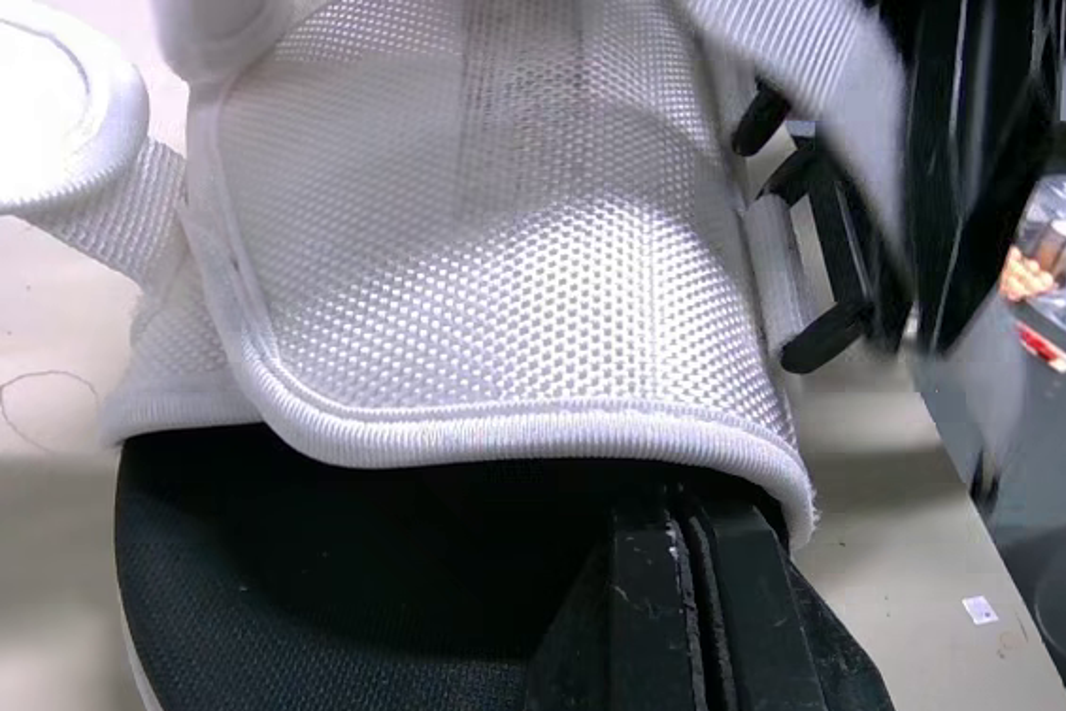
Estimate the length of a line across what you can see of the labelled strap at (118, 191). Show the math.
Real span ≈ 1.9 cm
Opposite edges: (84, 251), (148, 140)
Span in pixels = √((148 − 84)² + (251 − 140)²) = 128 px
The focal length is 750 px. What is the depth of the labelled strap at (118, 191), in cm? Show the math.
Distance from the camera = focal length × real span ÷ span in pixels = 750 × 1.9 ÷ 128 = 11.1 cm
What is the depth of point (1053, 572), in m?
0.284
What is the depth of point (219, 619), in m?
0.092
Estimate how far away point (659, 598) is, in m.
0.067
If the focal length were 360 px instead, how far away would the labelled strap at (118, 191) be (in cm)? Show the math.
Distance from the camera = focal length × real span ÷ span in pixels = 360 × 1.9 ÷ 128 = 5.3 cm
